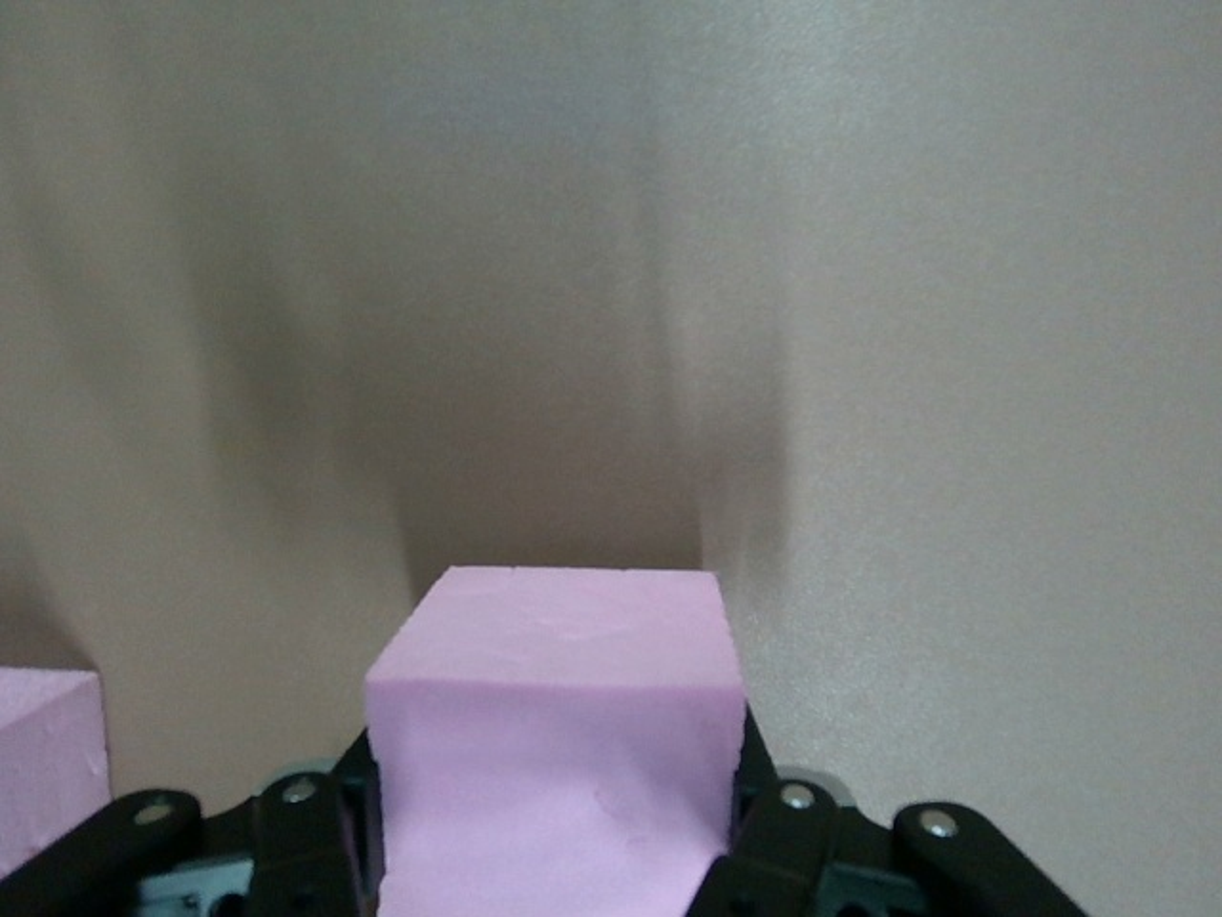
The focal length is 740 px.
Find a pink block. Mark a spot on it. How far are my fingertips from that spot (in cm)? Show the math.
Where the fingertips would meet: pixel (570, 746), depth ≈ 16.4 cm
Pink block: pixel (558, 711), depth ≈ 11.8 cm
Forward = object depth - fingertip depth = 11.8 - 16.4 = -4.6 cm
Right of the fingertips ≈ 0.1 cm
Down from the fingertips ≈ -2.3 cm
Straight-line distance = √(forward² + right² + down²) = √((-4.6)² + 0.1² + (-2.3)²) = 5.1 cm
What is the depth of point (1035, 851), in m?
0.190
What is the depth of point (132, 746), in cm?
20.9
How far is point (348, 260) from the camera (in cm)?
18.4
